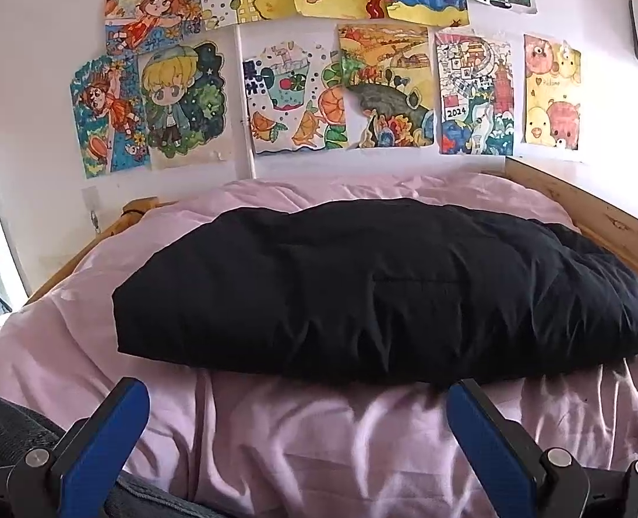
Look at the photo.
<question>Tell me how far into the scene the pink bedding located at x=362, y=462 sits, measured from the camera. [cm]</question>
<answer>Maybe 21.8 cm.</answer>
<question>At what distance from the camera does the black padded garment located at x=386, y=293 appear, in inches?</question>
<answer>Roughly 9.4 in from the viewpoint.</answer>
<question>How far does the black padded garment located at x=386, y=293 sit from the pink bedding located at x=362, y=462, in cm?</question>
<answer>11.8 cm</answer>
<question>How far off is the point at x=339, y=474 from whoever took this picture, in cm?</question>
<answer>Maybe 21.6 cm.</answer>
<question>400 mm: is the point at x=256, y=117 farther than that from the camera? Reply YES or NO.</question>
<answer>YES</answer>
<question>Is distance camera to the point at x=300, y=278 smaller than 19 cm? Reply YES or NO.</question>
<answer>NO</answer>
